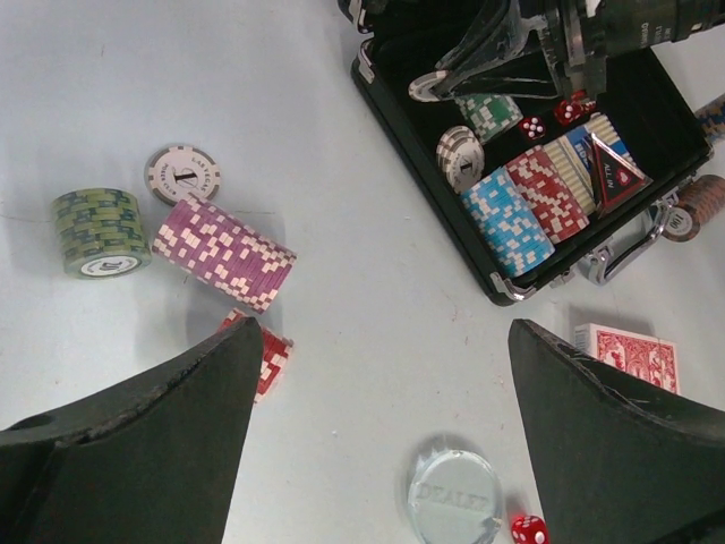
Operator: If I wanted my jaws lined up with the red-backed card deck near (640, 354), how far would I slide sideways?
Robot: right by 19.8 cm
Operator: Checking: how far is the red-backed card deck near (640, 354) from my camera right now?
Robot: approx. 37.4 cm
